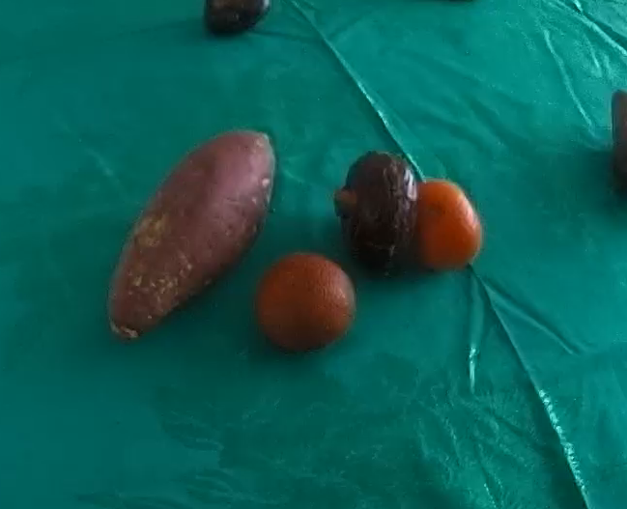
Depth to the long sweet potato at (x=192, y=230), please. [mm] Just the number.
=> 191
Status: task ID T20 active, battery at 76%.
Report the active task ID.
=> T20
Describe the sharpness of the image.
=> Slightly soft and blurry
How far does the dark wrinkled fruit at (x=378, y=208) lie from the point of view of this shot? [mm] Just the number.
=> 202
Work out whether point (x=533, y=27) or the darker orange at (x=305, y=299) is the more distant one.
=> point (x=533, y=27)
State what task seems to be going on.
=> Produce laid out on a covered surface seems to be being viewed, perhaps for picking up.
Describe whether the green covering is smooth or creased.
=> Creased and wrinkled
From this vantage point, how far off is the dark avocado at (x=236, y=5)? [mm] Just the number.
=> 334
